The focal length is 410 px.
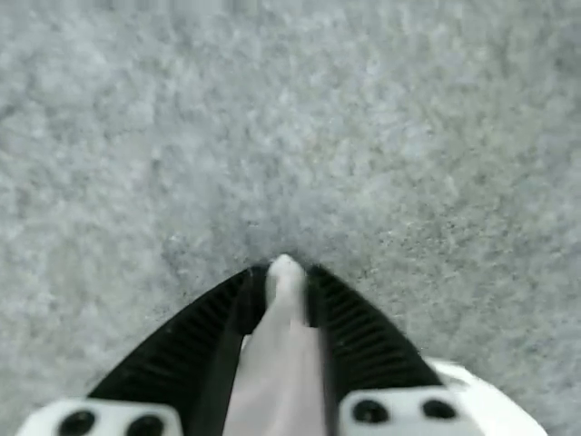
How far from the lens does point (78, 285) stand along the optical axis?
13.6 cm

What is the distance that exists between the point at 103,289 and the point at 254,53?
0.089 metres

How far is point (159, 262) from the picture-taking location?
0.442 feet

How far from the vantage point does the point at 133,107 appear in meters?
0.120

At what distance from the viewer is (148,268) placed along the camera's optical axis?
0.135 metres

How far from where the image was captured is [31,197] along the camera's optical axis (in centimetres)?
12.6

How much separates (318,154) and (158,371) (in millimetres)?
74

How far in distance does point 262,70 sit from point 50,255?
0.088 meters

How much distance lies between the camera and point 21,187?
4.91 inches

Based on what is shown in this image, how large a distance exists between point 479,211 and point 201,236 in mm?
90

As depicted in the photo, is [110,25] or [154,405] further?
[110,25]

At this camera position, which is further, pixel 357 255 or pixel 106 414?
pixel 357 255

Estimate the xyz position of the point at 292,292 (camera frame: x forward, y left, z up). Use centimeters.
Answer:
(12.4, -0.4, -2.4)

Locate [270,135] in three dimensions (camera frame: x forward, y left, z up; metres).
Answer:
(0.124, 0.003, 0.023)

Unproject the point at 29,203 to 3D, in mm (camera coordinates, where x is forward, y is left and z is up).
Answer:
(126, 76, 3)

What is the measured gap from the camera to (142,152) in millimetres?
124

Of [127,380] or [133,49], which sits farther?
[133,49]

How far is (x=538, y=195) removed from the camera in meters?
0.132

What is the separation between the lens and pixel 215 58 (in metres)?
0.118

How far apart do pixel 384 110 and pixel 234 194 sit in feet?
0.170

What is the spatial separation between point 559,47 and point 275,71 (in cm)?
8.0
